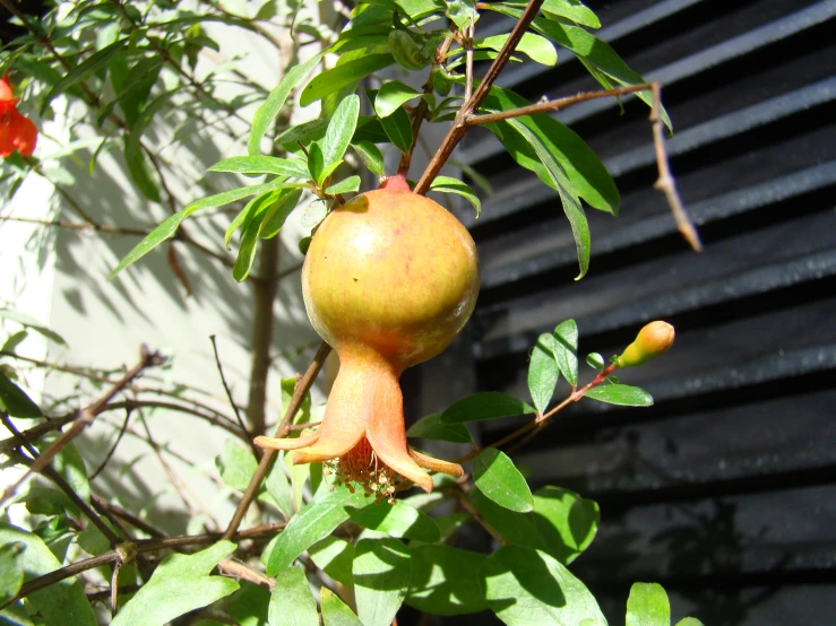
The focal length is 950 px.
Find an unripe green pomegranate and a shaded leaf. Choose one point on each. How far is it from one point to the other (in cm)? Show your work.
Unripe green pomegranate: pixel (381, 325), depth: about 22.4 cm
Shaded leaf: pixel (563, 193), depth: about 23.1 cm
Offset in the image plane: about 5.5 cm
Depth offset = 23.1 - 22.4 = 0.7 cm
Total distance = sqrt(offset in the image plane^2 + depth offset^2) = sqrt(5.5^2 + 0.7^2) = 5.5 cm
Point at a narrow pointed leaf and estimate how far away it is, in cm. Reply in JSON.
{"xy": [276, 103], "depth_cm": 25.0}
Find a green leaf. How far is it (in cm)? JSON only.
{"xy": [187, 212], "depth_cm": 23.2}
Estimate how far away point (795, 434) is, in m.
0.37
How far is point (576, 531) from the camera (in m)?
0.30
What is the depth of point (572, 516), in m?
0.30
